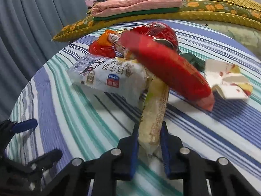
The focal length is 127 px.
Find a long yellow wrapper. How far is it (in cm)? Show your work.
Location: (156, 109)
Endpoints: (142, 113), (163, 117)
Size in pixels = √((163 − 142)² + (117 − 113)²) = 21 px
Actual size ≈ 2.0 cm
Distance = focal length × actual size ÷ size in pixels = 127 × 2.0 ÷ 21 = 12.1 cm
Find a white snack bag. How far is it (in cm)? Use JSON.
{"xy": [109, 78], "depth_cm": 14.1}
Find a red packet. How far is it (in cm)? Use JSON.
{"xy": [169, 66], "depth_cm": 10.2}
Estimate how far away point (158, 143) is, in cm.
10.7
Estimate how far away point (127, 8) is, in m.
0.365
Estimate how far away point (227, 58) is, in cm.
20.8
